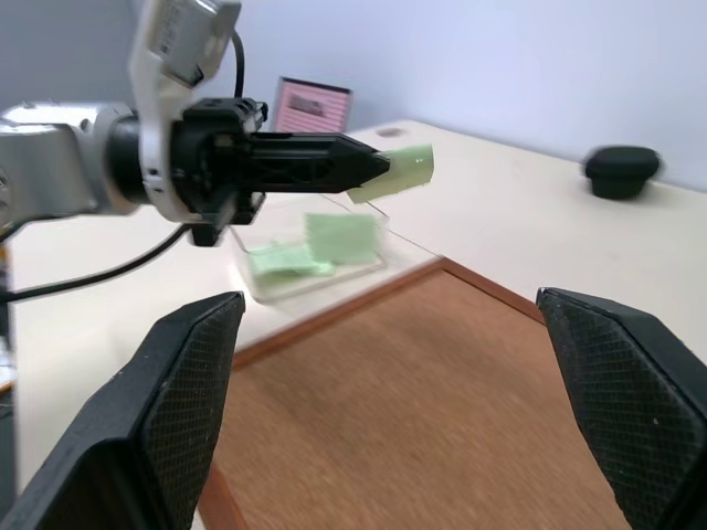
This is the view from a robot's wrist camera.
Operator: What is the distance between the surface at <423, 264> and the surface at <423, 371>, measured point to point? (in inches) Tell me briefly.
Robot: The straight-line distance between the surface at <423, 264> and the surface at <423, 371> is 5.5in.
Operator: So how far away from us is the surface at <383, 475> in this picture? (in inches) Tell me briefly.
Robot: The depth of the surface at <383, 475> is 9.3in.
Operator: Tell me the distance from the viewpoint to the surface at <339, 223>. (in inches) Tell me briefly.
Robot: In camera coordinates, the surface at <339, 223> has a depth of 16.8in.
